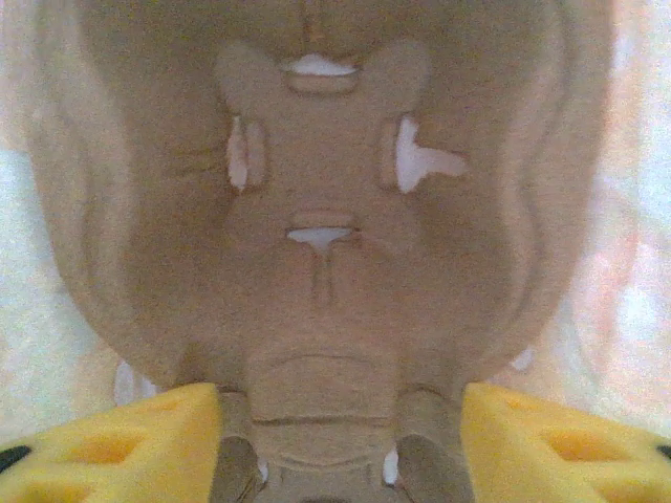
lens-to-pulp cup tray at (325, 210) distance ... 4.3 inches.
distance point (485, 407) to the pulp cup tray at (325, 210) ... 2.3 inches.
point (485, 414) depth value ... 3.1 inches.
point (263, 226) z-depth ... 4.3 inches.
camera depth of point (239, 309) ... 3.6 inches.
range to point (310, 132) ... 4.1 inches.
